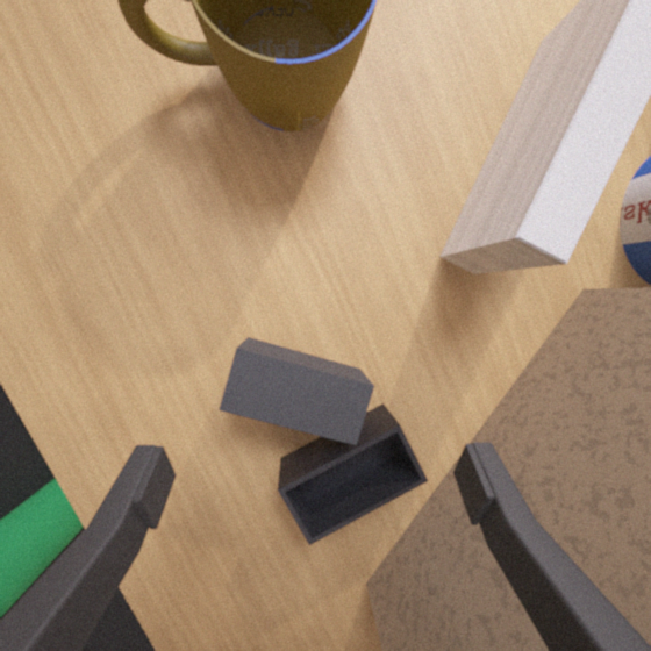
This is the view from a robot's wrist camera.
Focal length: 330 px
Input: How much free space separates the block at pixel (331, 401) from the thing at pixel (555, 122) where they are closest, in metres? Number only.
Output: 0.085
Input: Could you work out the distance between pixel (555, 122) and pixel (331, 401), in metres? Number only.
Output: 0.160
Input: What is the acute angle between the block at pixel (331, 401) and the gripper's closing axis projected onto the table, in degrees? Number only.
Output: 16
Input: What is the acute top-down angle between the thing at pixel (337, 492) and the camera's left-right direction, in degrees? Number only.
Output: 27
